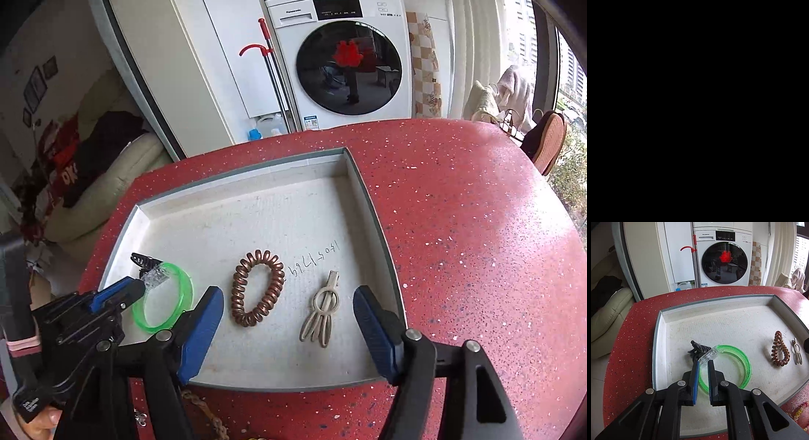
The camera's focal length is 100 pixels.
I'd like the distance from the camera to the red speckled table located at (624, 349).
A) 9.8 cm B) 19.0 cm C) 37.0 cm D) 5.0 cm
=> B) 19.0 cm
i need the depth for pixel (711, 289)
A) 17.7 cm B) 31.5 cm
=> B) 31.5 cm
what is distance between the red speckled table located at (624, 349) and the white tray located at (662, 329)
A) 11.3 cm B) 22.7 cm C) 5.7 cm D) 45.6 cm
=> A) 11.3 cm
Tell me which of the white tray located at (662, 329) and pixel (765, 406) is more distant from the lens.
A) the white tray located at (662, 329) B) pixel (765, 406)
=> A) the white tray located at (662, 329)
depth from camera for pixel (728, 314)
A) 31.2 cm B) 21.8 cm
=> B) 21.8 cm
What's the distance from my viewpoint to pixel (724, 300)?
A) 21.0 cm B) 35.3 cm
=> A) 21.0 cm
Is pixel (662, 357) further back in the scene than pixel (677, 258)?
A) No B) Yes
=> A) No
